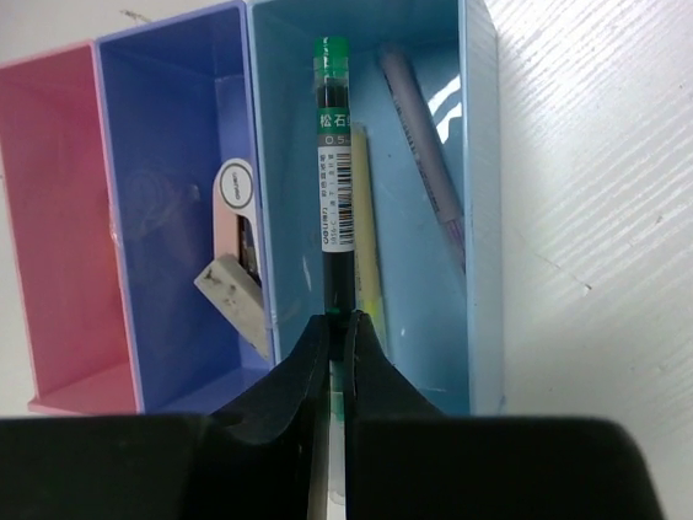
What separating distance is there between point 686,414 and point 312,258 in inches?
6.32

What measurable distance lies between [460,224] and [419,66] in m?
0.069

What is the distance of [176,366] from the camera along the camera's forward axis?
0.755ft

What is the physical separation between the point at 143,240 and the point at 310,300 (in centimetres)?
8.0

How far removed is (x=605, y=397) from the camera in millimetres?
198

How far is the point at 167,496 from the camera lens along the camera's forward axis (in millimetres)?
31

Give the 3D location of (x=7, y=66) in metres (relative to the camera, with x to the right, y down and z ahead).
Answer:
(-0.149, -0.085, 0.216)

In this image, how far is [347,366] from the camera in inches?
4.02

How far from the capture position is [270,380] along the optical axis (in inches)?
3.70

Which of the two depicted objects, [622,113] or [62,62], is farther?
[62,62]

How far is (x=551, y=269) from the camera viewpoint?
199 millimetres

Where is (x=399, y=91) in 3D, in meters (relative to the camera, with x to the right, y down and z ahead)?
(0.022, -0.070, 0.202)

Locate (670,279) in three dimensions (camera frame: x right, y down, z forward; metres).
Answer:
(0.125, 0.008, 0.182)

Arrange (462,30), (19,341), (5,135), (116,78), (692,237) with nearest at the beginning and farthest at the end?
(462,30) → (692,237) → (116,78) → (5,135) → (19,341)

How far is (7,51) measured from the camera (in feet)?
1.095

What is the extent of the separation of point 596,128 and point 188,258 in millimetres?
188

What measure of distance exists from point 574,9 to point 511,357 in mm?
144

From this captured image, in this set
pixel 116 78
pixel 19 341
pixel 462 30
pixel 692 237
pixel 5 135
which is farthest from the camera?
pixel 19 341

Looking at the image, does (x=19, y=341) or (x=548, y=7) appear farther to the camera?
(x=19, y=341)

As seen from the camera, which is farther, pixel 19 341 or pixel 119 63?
pixel 19 341

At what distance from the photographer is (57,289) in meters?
0.254

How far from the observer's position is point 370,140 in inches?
8.72
